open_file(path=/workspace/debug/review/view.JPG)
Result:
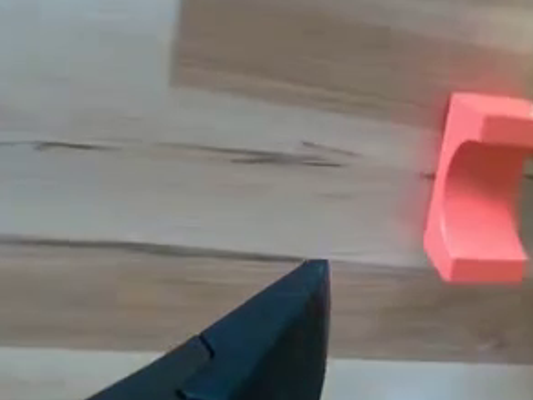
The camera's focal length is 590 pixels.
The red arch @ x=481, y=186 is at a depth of 20 centimetres.
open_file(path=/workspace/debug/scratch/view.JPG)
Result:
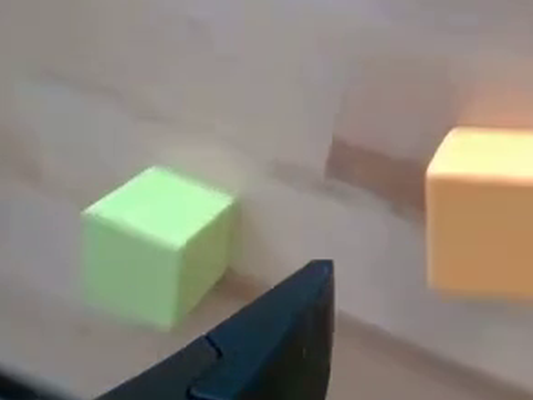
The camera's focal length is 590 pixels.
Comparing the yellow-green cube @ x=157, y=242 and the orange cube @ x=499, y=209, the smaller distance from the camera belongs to the orange cube.
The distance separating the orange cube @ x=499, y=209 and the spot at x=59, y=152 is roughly 15 centimetres.
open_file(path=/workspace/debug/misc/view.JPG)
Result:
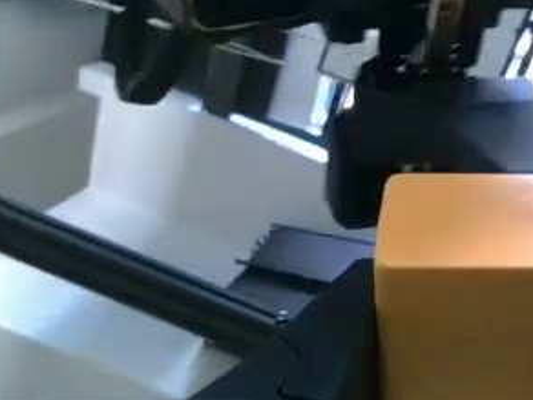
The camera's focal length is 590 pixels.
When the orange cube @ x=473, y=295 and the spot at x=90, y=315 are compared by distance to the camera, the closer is the orange cube @ x=473, y=295.
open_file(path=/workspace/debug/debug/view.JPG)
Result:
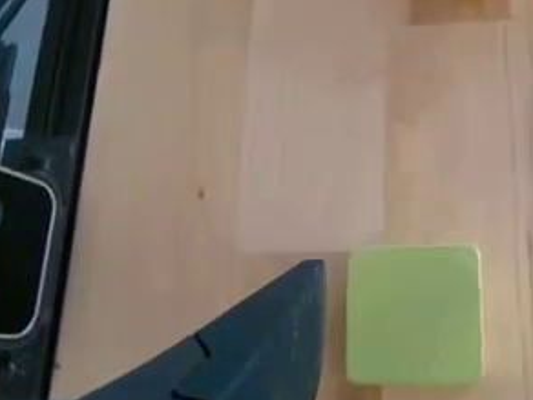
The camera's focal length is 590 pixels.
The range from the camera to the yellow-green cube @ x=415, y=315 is 13 centimetres.
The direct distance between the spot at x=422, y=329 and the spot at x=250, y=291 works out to 6 centimetres.
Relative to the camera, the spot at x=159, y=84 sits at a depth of 20 centimetres.
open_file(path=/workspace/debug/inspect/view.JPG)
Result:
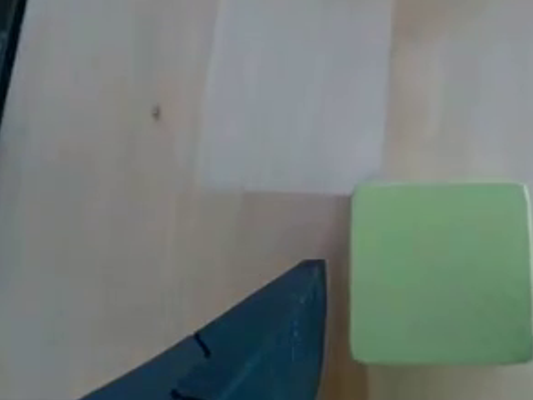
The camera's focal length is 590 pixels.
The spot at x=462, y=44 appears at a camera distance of 13 centimetres.
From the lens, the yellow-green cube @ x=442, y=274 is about 10 centimetres away.
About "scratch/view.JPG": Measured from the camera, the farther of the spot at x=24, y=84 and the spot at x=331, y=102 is the spot at x=24, y=84.
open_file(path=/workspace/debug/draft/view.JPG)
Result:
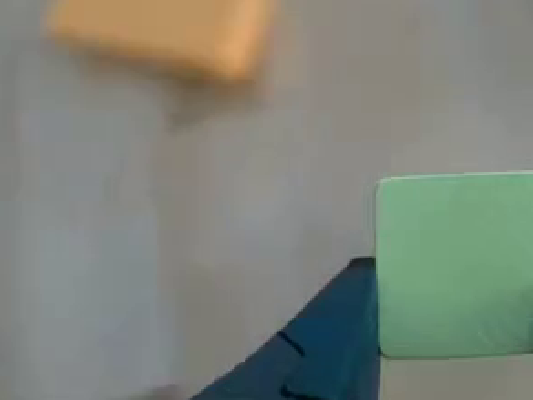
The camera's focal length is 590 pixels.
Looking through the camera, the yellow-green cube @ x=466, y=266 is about 9 centimetres away.
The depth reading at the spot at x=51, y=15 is 19 centimetres.
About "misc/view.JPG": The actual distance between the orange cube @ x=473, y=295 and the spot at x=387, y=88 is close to 11 centimetres.
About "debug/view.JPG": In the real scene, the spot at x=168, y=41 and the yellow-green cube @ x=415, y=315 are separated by 13 centimetres, point to point.
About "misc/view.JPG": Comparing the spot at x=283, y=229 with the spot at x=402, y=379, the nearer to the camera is the spot at x=402, y=379.
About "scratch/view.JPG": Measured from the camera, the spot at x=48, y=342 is 26 centimetres away.
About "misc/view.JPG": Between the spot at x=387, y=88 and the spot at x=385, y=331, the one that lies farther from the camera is the spot at x=387, y=88.
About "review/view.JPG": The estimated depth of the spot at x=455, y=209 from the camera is 21 centimetres.
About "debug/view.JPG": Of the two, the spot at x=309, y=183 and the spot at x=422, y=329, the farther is the spot at x=309, y=183.
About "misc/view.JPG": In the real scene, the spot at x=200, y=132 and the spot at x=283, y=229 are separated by 70 centimetres, point to point.
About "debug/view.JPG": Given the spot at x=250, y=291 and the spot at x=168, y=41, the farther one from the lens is the spot at x=168, y=41.
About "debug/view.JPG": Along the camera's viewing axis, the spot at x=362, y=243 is 17 centimetres out.
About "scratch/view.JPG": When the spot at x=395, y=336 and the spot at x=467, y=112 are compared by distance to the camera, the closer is the spot at x=467, y=112.
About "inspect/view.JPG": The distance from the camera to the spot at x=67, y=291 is 15 centimetres.
